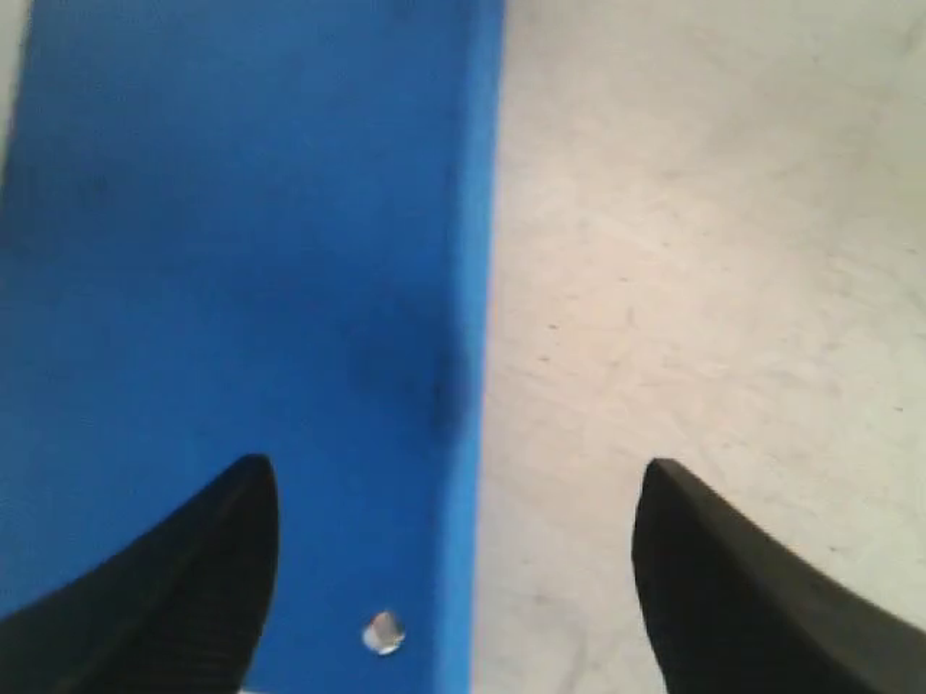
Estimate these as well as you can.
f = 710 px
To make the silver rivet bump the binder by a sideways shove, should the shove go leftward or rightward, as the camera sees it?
leftward
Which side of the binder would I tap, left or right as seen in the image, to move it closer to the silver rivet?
left
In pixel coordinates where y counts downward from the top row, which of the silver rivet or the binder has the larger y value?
the silver rivet
